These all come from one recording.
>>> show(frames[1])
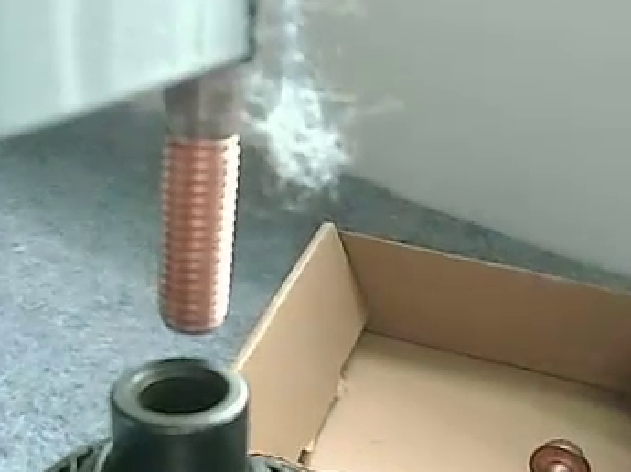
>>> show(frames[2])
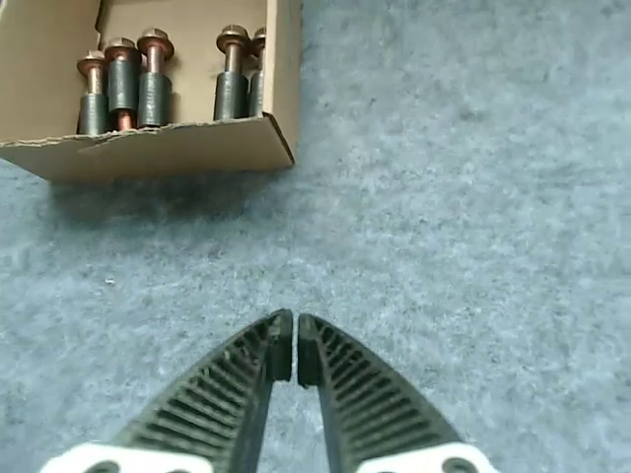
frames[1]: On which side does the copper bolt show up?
Left
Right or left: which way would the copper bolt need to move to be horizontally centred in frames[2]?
Right
